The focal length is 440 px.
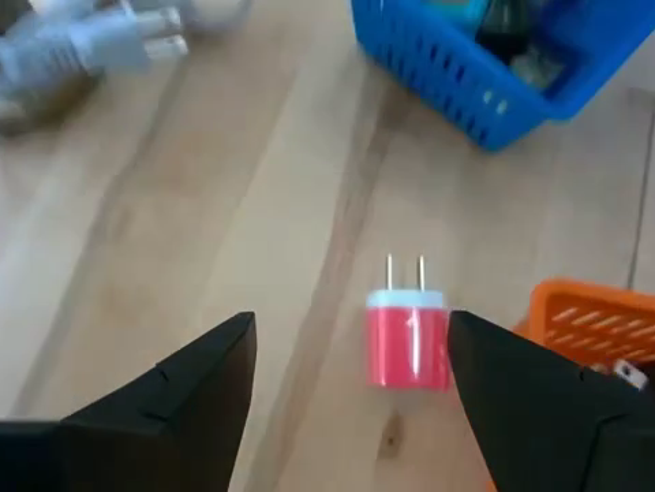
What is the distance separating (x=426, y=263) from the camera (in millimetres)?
191

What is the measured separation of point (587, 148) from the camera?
0.698 ft

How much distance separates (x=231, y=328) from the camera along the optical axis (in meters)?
0.093

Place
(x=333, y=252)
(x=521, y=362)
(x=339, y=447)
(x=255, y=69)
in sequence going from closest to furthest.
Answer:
(x=521, y=362)
(x=339, y=447)
(x=333, y=252)
(x=255, y=69)

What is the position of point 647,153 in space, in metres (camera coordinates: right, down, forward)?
(0.153, -0.044, 0.214)

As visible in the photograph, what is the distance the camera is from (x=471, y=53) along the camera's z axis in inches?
6.56

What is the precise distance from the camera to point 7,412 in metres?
0.163

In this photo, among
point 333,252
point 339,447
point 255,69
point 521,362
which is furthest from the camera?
point 255,69

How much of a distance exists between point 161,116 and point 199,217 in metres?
0.054

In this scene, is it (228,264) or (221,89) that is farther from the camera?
(221,89)

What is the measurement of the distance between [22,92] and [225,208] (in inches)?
3.89

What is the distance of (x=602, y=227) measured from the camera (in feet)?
0.660

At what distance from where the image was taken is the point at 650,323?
138 millimetres

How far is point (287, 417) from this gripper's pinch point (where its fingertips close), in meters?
0.079

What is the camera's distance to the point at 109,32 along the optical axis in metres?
0.163

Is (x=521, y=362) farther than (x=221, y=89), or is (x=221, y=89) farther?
(x=221, y=89)

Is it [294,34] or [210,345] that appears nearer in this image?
[210,345]

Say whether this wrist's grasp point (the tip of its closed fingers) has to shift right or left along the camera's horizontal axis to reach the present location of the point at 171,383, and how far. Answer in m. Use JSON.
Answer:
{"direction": "left", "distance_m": 0.031}

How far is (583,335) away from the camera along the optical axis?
0.488ft

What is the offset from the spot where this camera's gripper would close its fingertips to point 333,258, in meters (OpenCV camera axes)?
(-0.005, -0.015, 0.080)

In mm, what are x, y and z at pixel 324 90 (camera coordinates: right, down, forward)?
(-2, -75, 213)

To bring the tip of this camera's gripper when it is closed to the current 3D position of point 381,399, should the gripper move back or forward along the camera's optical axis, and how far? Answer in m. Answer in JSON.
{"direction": "forward", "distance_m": 0.064}

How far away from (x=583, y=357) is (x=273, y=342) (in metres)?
0.115

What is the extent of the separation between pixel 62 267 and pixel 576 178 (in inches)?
9.13

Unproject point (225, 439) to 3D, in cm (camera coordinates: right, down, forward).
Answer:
(-1.9, 3.6, 8.1)

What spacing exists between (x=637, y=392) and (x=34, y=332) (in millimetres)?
195

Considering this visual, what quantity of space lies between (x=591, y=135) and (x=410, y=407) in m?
0.155
